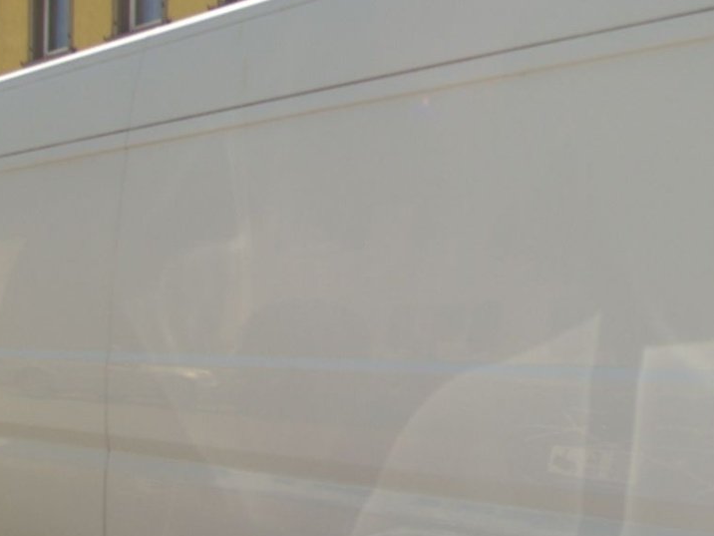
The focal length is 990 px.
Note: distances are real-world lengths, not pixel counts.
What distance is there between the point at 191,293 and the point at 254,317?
1.00 ft

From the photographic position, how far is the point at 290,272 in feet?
8.94

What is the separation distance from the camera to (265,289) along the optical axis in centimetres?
278

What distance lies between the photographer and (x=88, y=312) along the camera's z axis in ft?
10.8

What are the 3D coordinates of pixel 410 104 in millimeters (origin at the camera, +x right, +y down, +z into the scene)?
(138, -403, 2525)

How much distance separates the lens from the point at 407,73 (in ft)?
8.34

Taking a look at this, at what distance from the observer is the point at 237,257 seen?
2886mm

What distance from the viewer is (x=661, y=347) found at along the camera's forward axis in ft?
6.53

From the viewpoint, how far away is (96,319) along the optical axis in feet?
10.7

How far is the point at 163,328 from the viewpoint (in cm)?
308

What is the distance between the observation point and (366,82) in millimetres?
2638

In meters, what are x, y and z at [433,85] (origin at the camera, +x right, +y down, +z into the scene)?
(0.19, -0.44, 2.50)

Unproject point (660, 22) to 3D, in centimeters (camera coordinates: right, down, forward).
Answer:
(65, -51, 211)

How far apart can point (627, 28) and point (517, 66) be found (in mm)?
272
